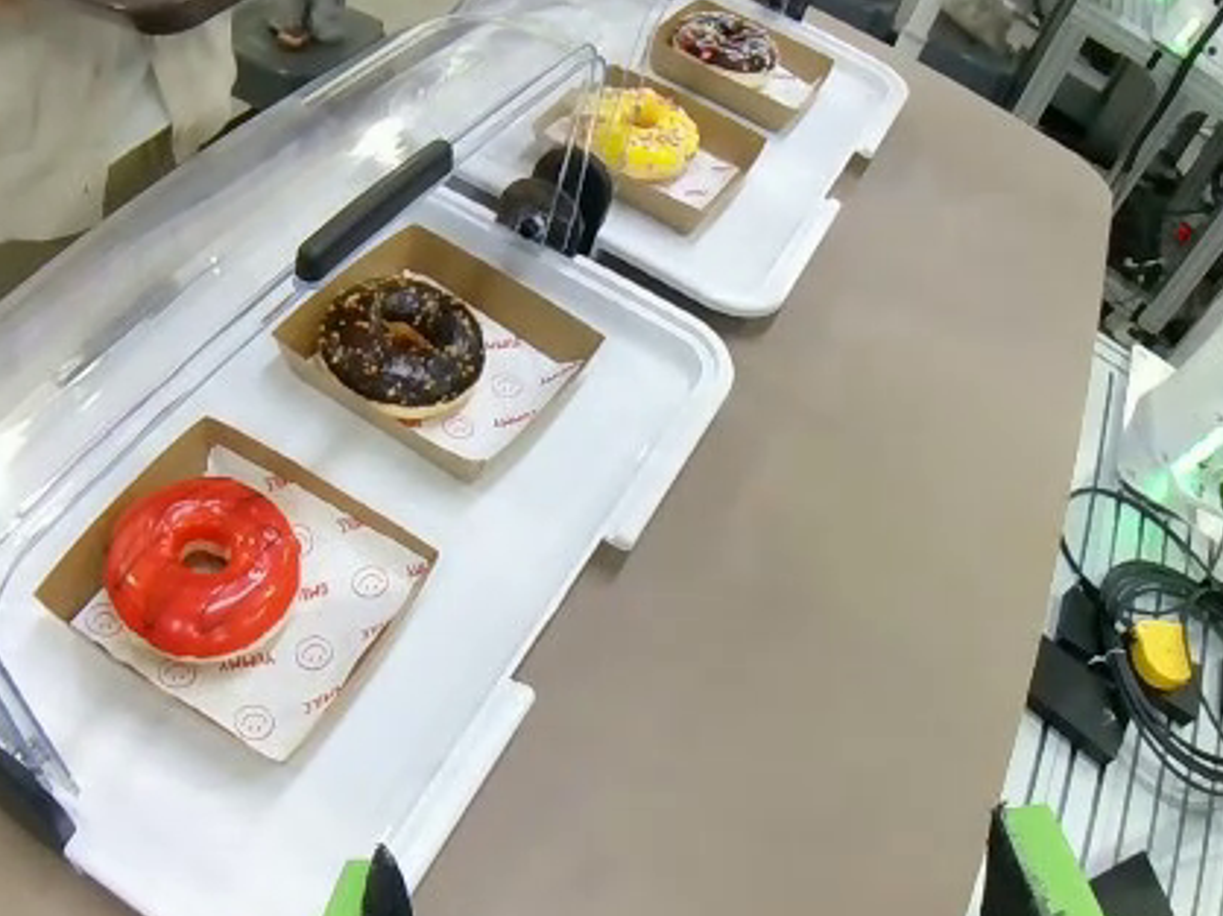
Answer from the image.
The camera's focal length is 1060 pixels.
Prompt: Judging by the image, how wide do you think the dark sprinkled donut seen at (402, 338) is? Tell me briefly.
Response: roughly 90 mm

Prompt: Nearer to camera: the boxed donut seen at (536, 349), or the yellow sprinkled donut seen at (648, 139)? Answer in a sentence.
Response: That's the boxed donut.

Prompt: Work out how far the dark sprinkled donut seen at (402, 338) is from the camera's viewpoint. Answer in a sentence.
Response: I'd estimate 563 mm.

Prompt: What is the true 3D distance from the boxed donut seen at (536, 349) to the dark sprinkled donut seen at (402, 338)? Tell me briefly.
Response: Estimated: 88 mm.

